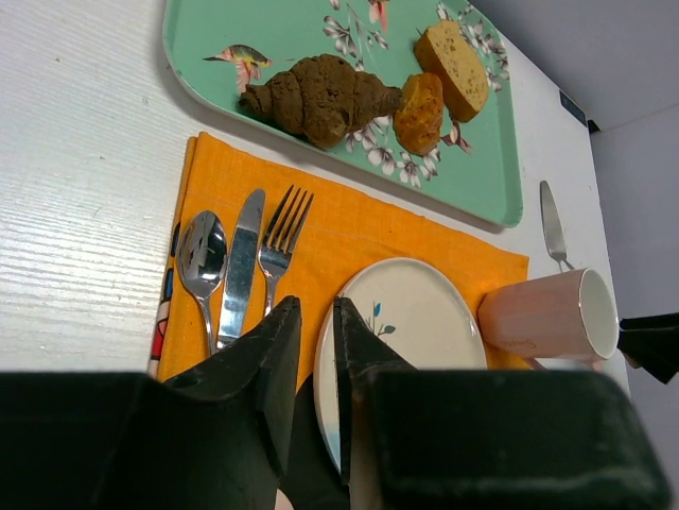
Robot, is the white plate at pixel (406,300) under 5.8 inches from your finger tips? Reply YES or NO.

NO

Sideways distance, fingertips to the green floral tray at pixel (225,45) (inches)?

left 3.0 inches

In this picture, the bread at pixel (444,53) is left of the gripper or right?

right

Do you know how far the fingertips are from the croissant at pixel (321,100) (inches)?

approximately 7.9 inches

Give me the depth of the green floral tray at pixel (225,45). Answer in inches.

approximately 12.3 inches

